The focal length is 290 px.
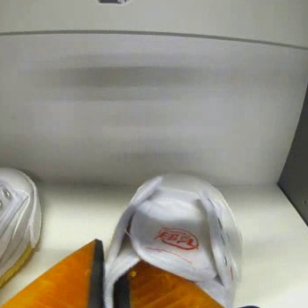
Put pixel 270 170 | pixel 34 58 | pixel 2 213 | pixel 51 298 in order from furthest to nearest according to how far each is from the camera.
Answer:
pixel 270 170, pixel 34 58, pixel 2 213, pixel 51 298

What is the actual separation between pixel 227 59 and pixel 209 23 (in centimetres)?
3.5

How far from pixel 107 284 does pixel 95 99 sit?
166 mm

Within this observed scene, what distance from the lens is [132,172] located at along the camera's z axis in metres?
0.271

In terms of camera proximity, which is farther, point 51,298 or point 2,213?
point 2,213

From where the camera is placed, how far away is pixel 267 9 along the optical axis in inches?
7.63

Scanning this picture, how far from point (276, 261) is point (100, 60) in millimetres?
227

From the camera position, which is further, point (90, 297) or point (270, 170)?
point (270, 170)

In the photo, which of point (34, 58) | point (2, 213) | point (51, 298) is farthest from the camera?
point (34, 58)

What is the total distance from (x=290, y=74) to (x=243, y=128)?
0.070 metres

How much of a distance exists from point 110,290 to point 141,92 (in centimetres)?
17.1

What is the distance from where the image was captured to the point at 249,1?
0.190 meters

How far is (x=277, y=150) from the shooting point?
0.269 m

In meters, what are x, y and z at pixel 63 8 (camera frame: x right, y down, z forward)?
(-0.065, -0.124, 0.185)

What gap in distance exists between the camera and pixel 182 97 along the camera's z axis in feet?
0.762

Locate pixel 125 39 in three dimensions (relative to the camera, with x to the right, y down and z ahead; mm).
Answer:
(-20, -98, 203)

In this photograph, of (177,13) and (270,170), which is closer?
(177,13)

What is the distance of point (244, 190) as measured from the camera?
287mm

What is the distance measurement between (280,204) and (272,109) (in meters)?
0.107

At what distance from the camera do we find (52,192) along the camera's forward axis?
10.37 inches

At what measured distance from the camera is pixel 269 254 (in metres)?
0.210

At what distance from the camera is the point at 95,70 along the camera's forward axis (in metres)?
0.214

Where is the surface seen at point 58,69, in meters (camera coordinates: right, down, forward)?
(-0.074, -0.076, 0.210)
